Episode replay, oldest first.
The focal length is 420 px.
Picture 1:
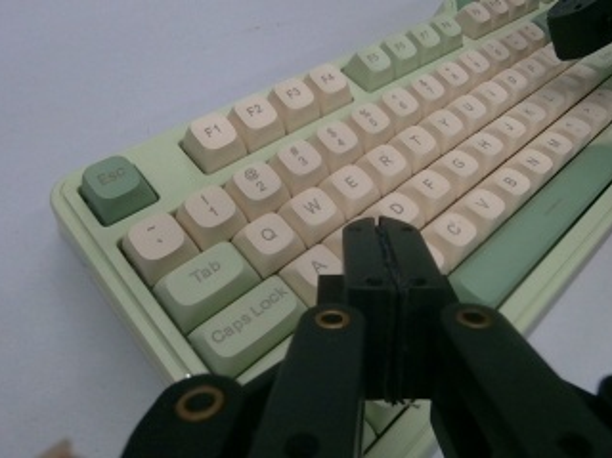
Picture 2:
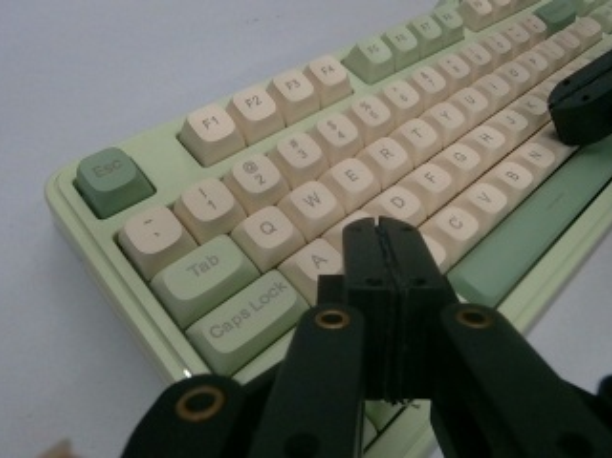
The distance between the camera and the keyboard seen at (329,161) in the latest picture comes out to 156 millimeters.
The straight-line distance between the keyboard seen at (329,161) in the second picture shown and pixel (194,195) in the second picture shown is 52 millimeters.
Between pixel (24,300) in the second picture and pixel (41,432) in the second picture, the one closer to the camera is pixel (41,432) in the second picture.
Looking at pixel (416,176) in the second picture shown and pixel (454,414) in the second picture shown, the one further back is pixel (416,176) in the second picture shown.
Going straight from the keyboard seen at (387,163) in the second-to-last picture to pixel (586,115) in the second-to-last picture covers 111 millimeters.
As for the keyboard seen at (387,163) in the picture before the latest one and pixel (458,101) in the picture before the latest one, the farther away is pixel (458,101) in the picture before the latest one.
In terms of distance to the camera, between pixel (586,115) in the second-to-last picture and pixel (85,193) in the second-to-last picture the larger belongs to pixel (586,115) in the second-to-last picture.
